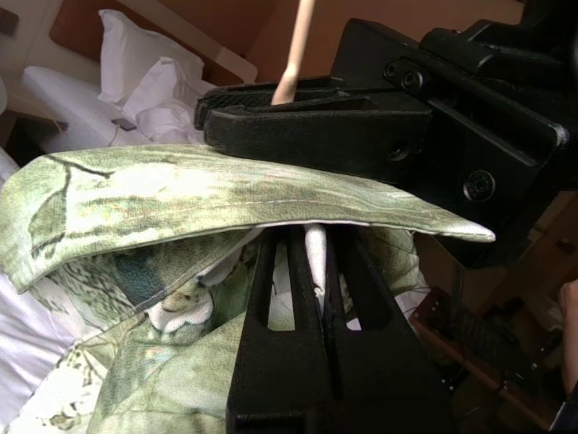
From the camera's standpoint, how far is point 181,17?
7.353 feet

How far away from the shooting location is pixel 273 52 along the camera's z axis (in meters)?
2.782

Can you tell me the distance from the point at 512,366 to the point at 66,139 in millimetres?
1741

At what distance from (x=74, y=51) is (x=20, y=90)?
39.7 cm

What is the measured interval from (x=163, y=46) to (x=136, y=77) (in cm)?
27.8

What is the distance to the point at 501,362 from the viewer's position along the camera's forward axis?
42.51 inches

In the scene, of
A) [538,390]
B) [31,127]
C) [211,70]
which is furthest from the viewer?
[211,70]

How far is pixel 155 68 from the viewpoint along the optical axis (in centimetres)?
183.8

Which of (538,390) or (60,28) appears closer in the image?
(538,390)

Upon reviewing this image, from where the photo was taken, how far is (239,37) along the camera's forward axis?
103.87 inches

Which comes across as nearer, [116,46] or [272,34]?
[116,46]

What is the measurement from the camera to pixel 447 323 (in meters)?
1.108

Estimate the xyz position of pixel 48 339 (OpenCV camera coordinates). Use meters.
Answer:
(-0.339, 0.171, 0.556)

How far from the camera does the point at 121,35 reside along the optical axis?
72.40 inches

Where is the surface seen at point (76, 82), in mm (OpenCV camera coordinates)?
(-1010, -637, 1904)

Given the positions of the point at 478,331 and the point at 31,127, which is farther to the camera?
the point at 31,127

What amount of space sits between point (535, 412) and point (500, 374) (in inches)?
4.22

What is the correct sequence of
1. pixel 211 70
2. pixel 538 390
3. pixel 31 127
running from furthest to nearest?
pixel 211 70 > pixel 31 127 > pixel 538 390

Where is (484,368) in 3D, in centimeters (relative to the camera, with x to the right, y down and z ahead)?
(46.4, 36.2, 100.6)

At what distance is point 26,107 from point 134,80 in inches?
19.50

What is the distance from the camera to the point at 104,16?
185.9 centimetres

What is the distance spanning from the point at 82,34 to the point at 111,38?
186 mm

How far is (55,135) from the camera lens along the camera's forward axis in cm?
166.8
